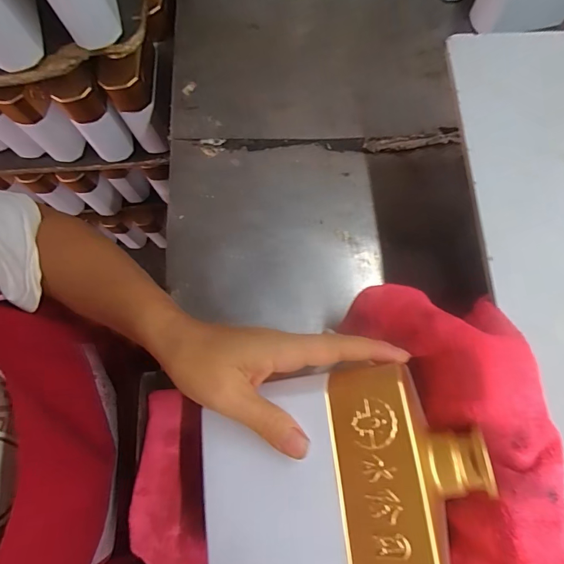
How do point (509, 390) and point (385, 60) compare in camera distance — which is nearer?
point (509, 390)

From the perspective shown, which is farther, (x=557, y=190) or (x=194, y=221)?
(x=557, y=190)

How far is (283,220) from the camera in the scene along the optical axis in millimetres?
402

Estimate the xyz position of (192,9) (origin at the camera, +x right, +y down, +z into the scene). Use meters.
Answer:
(-0.109, -0.332, 0.475)

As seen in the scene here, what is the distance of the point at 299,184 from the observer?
0.416 metres

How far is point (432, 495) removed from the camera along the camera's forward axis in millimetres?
209

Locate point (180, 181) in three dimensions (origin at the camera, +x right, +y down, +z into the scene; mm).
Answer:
(-108, -106, 412)

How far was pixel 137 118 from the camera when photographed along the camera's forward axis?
538mm

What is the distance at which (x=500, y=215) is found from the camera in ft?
1.681

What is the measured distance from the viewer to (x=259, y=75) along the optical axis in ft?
1.460

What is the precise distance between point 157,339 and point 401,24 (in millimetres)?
462

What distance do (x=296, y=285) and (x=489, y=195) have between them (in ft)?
0.954

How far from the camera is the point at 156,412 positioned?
29.6cm

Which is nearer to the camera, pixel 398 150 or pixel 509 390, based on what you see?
pixel 509 390

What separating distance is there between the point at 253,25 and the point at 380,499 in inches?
19.51

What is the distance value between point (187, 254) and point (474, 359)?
269mm

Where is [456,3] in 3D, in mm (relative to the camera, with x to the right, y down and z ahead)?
(215, -343, 479)

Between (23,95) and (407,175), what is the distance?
0.488 m

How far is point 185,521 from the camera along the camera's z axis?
278 mm

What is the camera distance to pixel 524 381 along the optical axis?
0.683 ft

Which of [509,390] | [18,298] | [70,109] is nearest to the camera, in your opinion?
[509,390]

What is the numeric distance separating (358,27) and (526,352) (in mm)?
419

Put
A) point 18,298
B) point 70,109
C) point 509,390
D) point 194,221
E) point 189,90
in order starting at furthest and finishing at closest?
point 70,109 → point 189,90 → point 194,221 → point 18,298 → point 509,390
